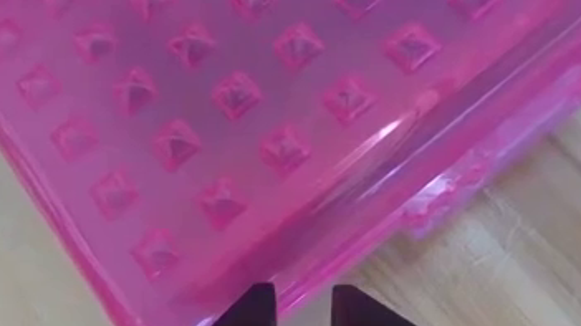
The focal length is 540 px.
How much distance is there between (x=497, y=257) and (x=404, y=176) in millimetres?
62

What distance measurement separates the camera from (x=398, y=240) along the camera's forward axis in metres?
0.166

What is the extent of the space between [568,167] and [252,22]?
0.353ft

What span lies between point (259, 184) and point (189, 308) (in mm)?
29

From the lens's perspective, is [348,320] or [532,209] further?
[532,209]

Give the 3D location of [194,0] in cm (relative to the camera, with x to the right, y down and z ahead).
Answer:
(-2.3, -3.8, 12.9)

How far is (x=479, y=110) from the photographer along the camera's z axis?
0.387ft

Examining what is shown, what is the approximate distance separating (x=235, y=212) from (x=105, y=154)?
3.3cm

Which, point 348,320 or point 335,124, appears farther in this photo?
point 335,124

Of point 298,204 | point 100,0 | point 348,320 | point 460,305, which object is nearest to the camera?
point 348,320

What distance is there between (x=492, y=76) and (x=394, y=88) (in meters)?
0.020

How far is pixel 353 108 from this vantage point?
11.6 cm

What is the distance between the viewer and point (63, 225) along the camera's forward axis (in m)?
0.116

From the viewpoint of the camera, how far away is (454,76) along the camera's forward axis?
0.378 ft

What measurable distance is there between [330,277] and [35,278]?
0.110 meters

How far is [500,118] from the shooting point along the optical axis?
123mm

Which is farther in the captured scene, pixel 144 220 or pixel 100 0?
pixel 100 0

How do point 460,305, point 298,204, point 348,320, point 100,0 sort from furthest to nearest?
point 460,305, point 100,0, point 298,204, point 348,320

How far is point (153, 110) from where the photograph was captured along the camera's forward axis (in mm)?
121

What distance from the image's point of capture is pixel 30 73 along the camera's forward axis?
12.9cm

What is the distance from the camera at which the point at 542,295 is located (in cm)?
15.8

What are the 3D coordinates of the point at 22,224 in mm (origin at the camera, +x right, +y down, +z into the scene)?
(-95, 22, 184)

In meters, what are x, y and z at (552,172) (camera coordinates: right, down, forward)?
(0.079, 0.003, 0.169)
